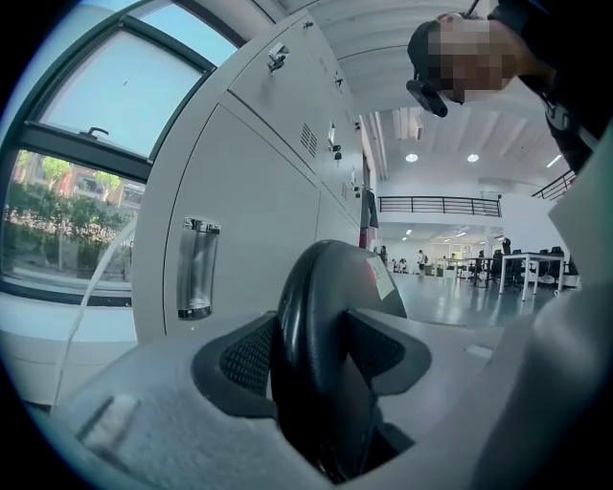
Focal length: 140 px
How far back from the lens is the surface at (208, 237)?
Roughly 5.3 inches from the viewpoint.
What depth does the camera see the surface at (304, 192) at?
Around 11.5 inches.
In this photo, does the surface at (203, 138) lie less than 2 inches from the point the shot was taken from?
No
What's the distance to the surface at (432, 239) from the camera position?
223.5 inches, roughly.
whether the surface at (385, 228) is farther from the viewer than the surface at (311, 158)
Yes
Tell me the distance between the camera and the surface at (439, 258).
Maybe 216.4 inches.
